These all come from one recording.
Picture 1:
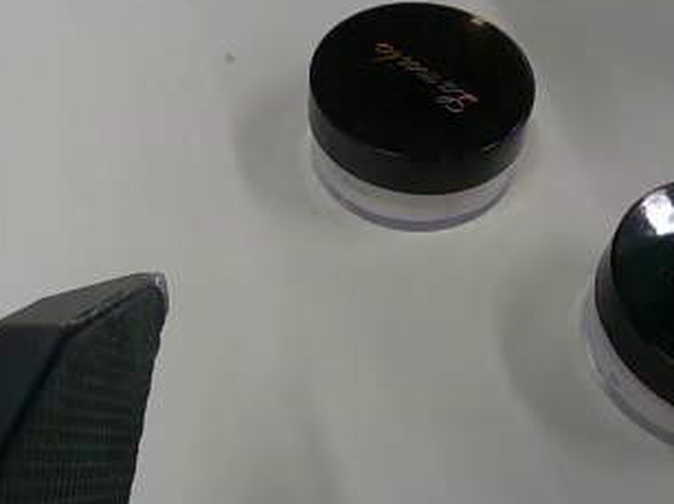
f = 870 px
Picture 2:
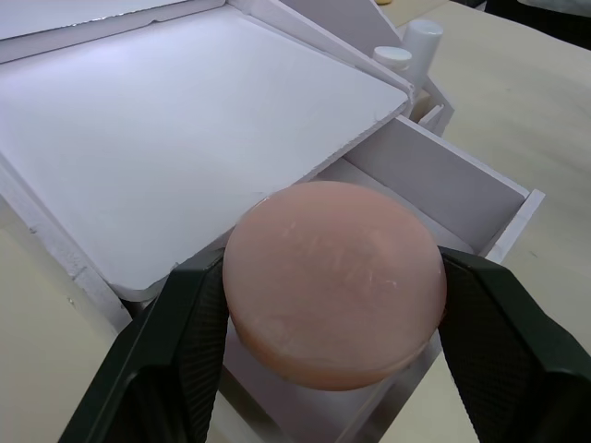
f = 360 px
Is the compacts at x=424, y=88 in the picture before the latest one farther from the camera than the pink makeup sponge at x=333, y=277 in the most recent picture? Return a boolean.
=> true
